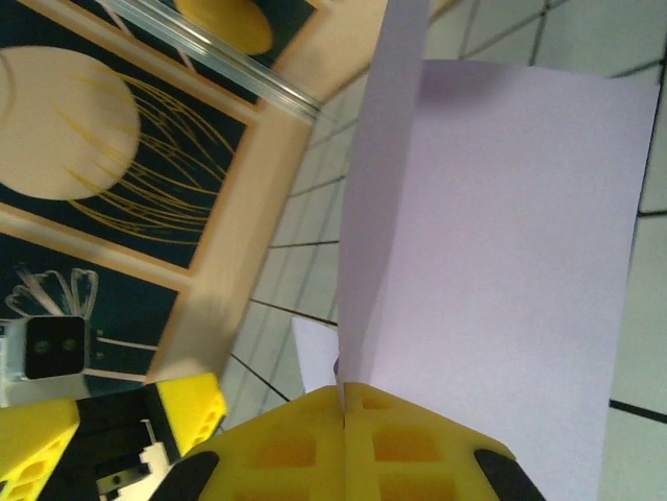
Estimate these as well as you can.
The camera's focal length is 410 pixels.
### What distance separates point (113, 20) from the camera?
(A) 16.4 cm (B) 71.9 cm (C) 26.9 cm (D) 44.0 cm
B

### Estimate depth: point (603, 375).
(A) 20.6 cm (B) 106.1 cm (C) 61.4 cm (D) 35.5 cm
A

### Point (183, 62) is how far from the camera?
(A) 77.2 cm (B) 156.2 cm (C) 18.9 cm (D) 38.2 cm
A

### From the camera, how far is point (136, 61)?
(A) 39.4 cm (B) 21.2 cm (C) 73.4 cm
C

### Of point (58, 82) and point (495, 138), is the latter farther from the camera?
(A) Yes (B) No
B

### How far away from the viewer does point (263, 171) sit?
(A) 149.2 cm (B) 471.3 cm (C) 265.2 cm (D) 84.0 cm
D

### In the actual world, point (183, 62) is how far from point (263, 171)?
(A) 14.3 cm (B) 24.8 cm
B

